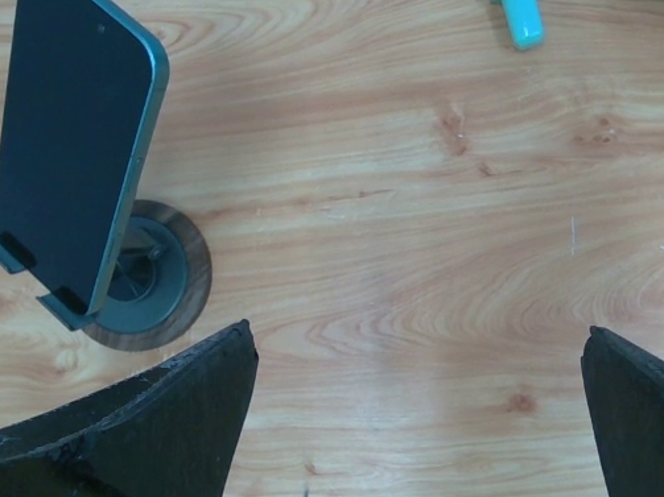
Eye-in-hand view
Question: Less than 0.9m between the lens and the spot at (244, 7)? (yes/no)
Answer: yes

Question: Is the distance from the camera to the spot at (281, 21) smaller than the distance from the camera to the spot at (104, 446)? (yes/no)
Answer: no

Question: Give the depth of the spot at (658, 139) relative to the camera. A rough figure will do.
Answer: 0.32m

